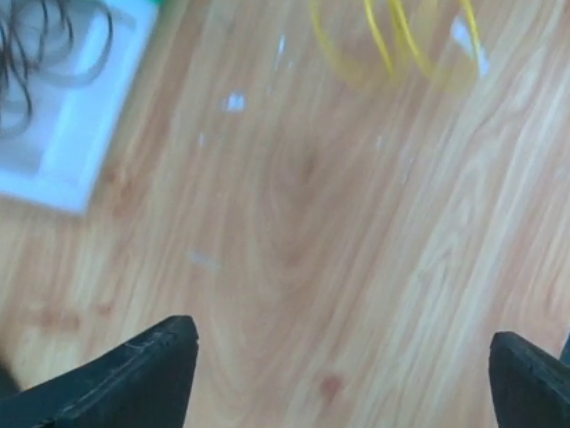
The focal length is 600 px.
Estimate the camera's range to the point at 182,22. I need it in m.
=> 0.362
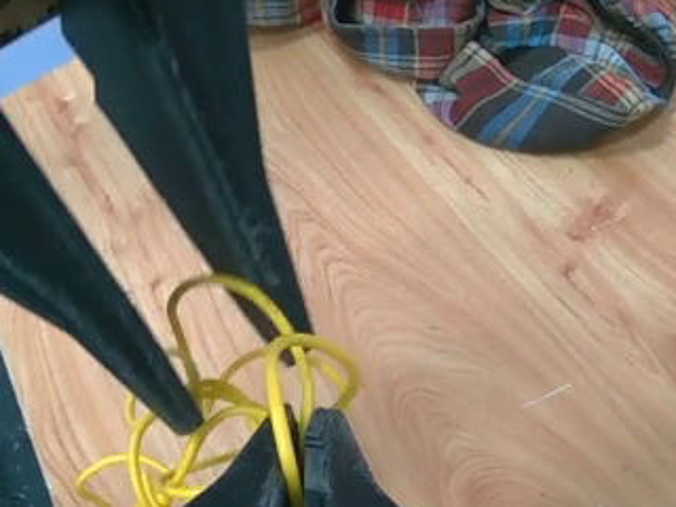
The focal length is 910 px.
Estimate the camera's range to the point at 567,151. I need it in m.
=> 0.460
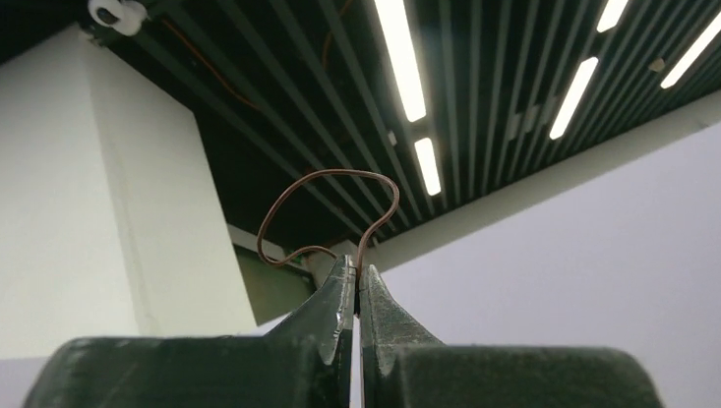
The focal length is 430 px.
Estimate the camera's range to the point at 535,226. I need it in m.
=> 0.717
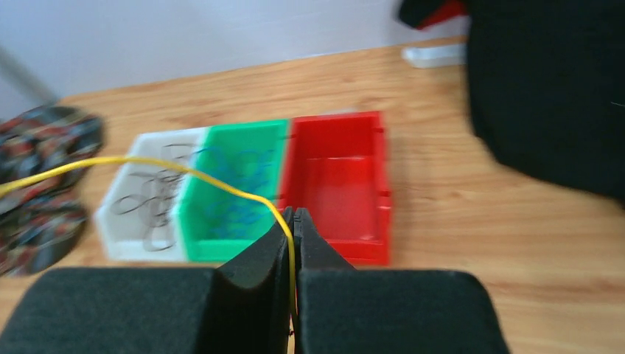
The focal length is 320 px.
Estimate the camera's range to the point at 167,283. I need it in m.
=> 0.033
